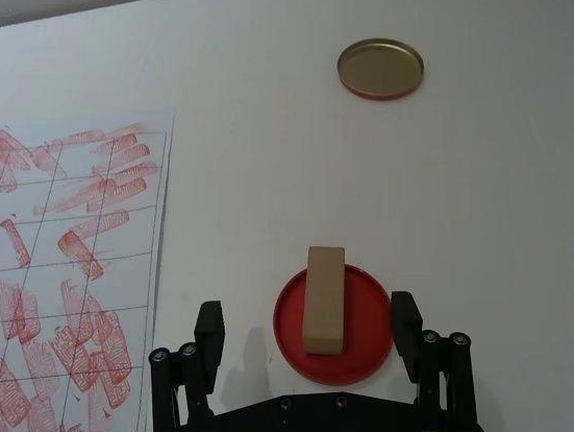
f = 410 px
For this image, is the table seen at 505,215 less than 10 cm away from the camera? Write "NOT_FOUND" for anything that's not in the picture.
no
